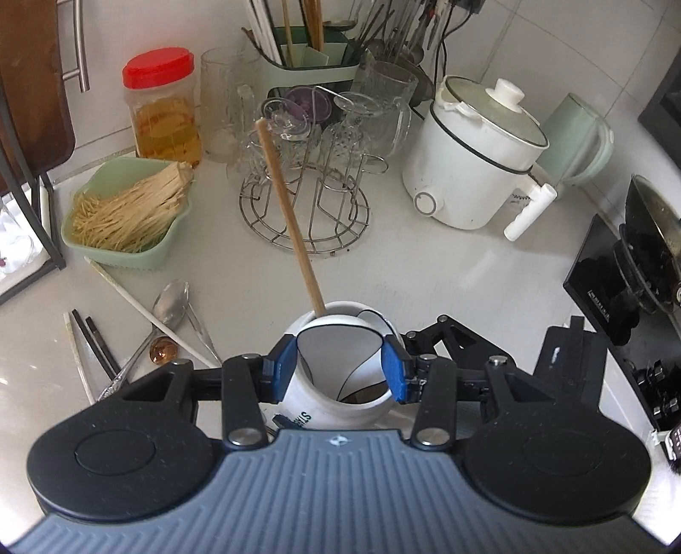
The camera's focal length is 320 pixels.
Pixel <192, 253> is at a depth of 33.1 cm.
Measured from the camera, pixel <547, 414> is 6.0 cm away.
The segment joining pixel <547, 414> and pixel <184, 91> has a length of 42.1 cm.
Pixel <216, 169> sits 41.3 cm from the camera.
